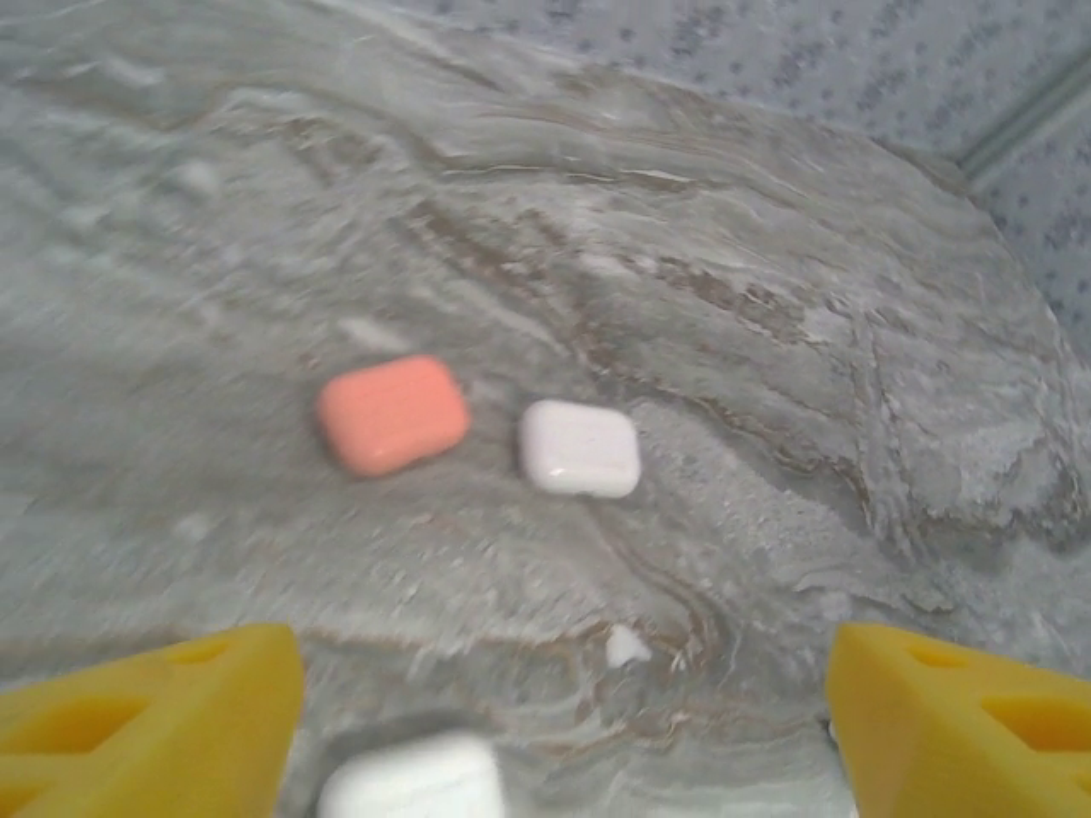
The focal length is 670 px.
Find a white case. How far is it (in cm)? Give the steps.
Position in the image: (577, 447)
Opposite edges: (520, 444), (637, 453)
Size in pixels = sqrt((637 - 520)^2 + (453 - 444)^2) = 117 px
Physical size ≈ 5.7 cm
Distance = focal length * physical size / size in pixels = 670 * 5.7 / 117 = 32.6 cm
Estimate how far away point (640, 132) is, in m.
0.489
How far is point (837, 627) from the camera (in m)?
0.345
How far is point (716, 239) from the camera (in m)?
0.465
